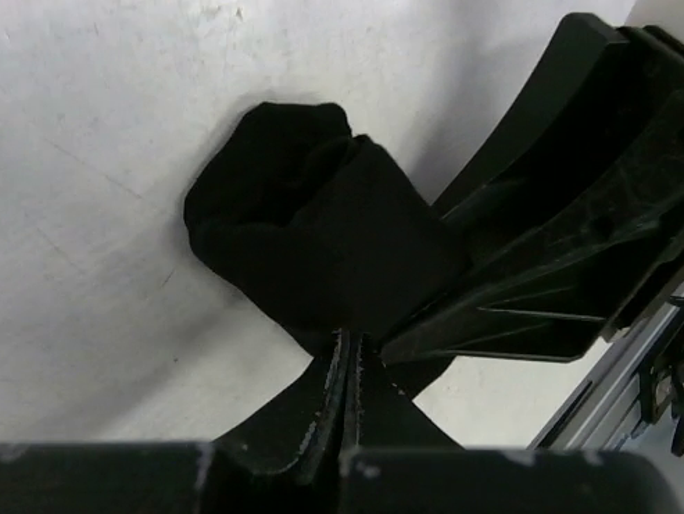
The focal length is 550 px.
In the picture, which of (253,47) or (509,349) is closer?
(253,47)

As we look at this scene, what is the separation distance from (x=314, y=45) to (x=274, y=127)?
37mm

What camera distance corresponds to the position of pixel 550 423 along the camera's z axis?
13.31 inches

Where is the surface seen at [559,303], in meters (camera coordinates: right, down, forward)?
(0.076, 0.016, 0.186)

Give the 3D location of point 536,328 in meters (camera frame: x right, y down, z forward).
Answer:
(0.072, 0.027, 0.198)

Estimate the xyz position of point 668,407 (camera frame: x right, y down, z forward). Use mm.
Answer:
(291, 134, 463)

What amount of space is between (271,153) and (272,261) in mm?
35

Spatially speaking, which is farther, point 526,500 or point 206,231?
point 206,231

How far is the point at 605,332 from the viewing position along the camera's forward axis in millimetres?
200

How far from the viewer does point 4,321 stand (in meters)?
0.14

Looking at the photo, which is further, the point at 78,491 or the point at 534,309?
the point at 534,309

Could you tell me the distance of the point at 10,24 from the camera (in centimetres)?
13.3

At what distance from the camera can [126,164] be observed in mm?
154

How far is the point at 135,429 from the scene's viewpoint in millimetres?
166

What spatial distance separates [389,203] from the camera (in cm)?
16.1

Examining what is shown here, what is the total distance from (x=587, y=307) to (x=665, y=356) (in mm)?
311

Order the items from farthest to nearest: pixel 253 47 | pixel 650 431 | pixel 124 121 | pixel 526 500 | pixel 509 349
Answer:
pixel 650 431 > pixel 509 349 > pixel 253 47 > pixel 124 121 > pixel 526 500

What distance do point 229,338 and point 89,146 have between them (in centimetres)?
7.2

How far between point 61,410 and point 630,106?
19.2cm

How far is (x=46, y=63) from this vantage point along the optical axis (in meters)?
0.14

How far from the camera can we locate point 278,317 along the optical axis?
0.546ft

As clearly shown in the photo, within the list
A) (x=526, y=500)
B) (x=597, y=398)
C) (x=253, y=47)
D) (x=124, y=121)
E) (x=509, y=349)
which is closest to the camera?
(x=526, y=500)

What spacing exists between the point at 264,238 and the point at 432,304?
60 mm
